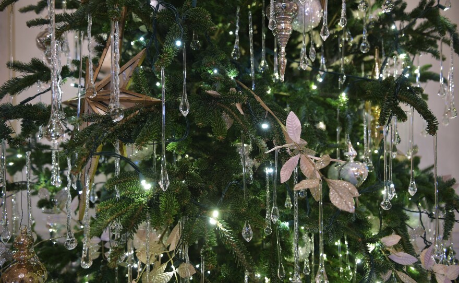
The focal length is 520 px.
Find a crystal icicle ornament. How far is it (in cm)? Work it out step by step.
Pixel: (436, 211)
Edges: (435, 134), (438, 262)
Span in pixels = sqrt((438 - 435)^2 + (262 - 134)^2) = 128 px
Real span: about 21.9 cm
Depth = focal length * real span / span in pixels = 520 * 21.9 / 128 = 89.0 cm
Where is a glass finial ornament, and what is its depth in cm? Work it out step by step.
Pixel: (163, 136)
Edges: (163, 67), (164, 190)
Span in pixels = sqrt((164 - 163)^2 + (190 - 67)^2) = 123 px
Real span: about 16.2 cm
Depth = focal length * real span / span in pixels = 520 * 16.2 / 123 = 68.5 cm
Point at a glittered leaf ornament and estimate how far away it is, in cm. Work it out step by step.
Pixel: (342, 194)
Edges: (325, 178), (353, 211)
Span in pixels = sqrt((353 - 325)^2 + (211 - 178)^2) = 43 px
Real span: about 5.5 cm
Depth = focal length * real span / span in pixels = 520 * 5.5 / 43 = 66.5 cm
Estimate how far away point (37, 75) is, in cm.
89.8
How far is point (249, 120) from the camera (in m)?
0.775
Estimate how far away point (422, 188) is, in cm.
104.7
